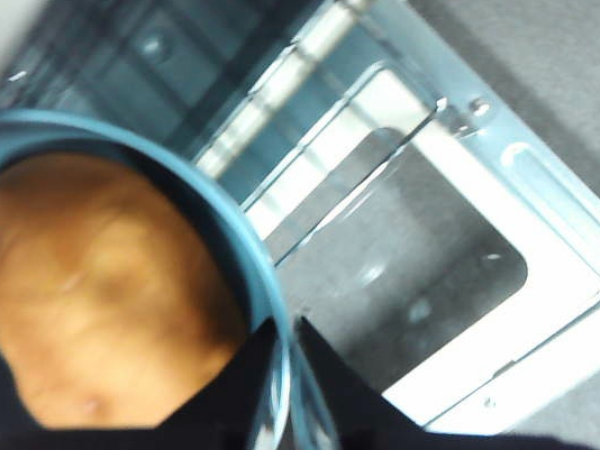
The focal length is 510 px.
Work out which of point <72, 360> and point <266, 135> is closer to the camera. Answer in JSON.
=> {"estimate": "point <72, 360>"}
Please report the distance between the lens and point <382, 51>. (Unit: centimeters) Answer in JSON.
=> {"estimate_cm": 20.4}
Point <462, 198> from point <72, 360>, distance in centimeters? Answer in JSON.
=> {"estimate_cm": 18.8}
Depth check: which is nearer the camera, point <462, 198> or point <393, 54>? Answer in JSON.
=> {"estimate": "point <393, 54>"}
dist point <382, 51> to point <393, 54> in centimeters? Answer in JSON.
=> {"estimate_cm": 0.5}
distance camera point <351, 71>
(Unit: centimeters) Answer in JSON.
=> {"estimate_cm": 20.9}
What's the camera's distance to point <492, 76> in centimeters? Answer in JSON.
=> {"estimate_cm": 23.3}
